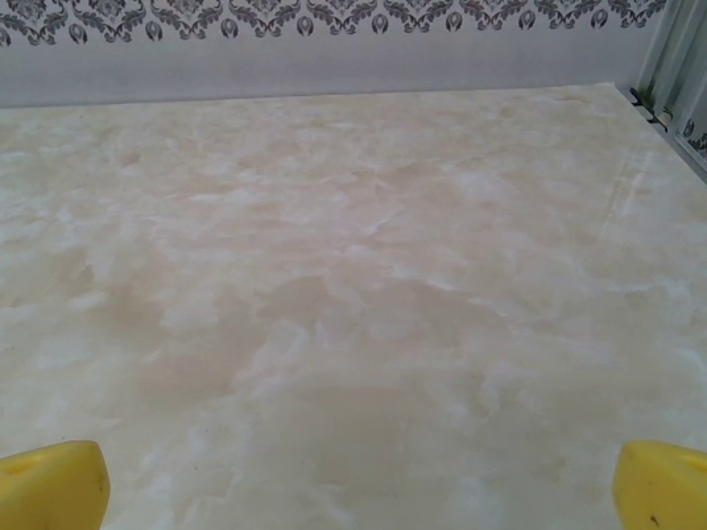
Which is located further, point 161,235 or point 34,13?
point 34,13

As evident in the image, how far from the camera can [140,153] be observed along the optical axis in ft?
1.116

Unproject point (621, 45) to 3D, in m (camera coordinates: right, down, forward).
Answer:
(0.223, -0.183, 0.426)

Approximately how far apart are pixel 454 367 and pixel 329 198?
5.24 inches

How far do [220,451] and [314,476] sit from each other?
3.7 centimetres

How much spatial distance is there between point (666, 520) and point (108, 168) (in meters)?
0.335

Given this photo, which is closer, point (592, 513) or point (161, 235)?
point (592, 513)

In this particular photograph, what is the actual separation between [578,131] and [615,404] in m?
0.227

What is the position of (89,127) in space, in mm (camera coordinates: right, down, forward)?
(-184, -96, 361)

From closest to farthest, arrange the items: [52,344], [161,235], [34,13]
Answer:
[52,344] → [161,235] → [34,13]

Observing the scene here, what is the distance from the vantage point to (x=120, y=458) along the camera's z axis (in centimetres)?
19.1

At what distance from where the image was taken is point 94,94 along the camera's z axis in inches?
16.85

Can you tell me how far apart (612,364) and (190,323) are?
0.189 metres

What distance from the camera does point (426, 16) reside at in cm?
40.5

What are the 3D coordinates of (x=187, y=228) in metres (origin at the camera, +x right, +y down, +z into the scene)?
(-0.091, -0.020, 0.286)

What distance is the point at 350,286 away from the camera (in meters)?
0.256

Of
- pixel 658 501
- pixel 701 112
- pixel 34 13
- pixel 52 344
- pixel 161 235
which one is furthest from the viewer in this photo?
pixel 701 112

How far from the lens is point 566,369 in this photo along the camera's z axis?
22.2 centimetres

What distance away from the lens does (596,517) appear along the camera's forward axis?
17.7 cm

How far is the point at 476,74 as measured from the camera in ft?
1.432

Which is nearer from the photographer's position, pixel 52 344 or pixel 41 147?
pixel 52 344

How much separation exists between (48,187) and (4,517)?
11.36 inches

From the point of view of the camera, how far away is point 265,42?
16.23 inches
